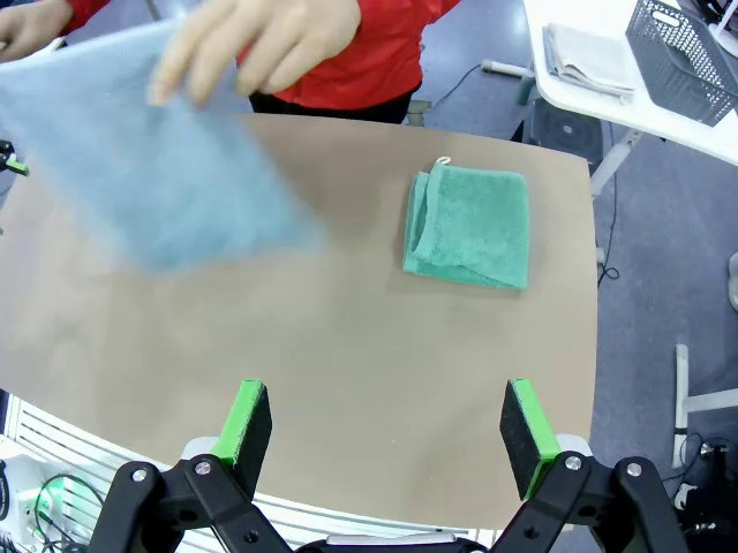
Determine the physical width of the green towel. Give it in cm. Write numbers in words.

eighteen centimetres

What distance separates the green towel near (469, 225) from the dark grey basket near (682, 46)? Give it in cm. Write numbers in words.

ninety-one centimetres

